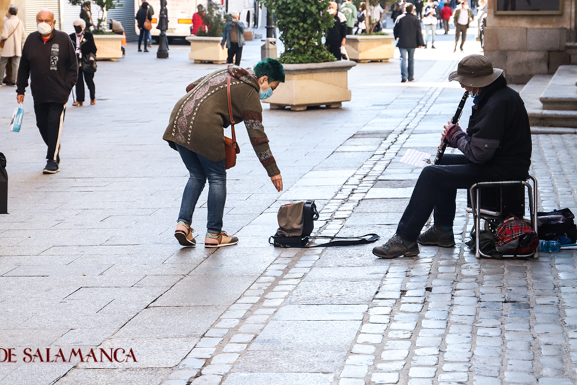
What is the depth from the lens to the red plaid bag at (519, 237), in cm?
633.6
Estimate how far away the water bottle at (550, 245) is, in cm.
656.2
